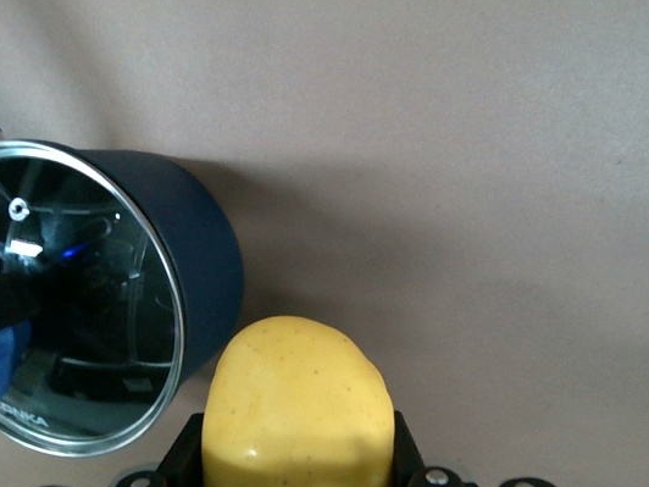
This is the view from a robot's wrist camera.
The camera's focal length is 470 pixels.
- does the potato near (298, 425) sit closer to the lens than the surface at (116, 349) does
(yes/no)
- yes
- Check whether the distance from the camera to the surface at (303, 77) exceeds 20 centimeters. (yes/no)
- yes
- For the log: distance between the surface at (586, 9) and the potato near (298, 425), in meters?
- Best guess: 0.236 meters.
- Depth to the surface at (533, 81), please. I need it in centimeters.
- About 24.0 centimeters from the camera.
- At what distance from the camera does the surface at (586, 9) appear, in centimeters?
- Depth: 22.9 centimeters.
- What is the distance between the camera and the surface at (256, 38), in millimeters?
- 272 millimeters.
